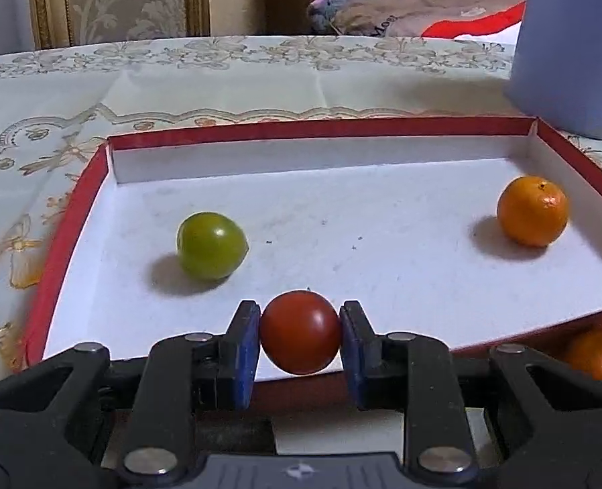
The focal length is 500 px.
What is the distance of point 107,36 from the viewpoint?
0.882 m

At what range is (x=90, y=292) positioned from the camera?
0.235 m

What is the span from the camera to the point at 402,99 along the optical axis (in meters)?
0.452

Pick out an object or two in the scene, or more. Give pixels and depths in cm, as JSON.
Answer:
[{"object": "red tray", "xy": [62, 243], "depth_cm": 22.2}, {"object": "kettle", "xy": [594, 14], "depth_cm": 36.1}]

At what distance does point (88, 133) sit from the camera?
0.367 metres

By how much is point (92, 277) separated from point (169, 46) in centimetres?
43.3

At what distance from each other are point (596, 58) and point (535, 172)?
0.154 m

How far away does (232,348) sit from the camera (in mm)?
108

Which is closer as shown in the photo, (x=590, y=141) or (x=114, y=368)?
(x=114, y=368)

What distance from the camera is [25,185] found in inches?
12.44

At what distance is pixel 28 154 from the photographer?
352 millimetres

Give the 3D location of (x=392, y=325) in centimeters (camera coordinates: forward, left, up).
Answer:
(23.0, -4.2, -3.8)

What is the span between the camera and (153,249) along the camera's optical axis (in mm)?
267

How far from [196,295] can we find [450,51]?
0.519 meters

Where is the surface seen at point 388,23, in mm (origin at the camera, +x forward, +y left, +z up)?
(1028, -196, 487)

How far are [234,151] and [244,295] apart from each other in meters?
0.114

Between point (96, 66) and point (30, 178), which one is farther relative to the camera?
point (96, 66)

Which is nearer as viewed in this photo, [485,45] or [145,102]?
[145,102]
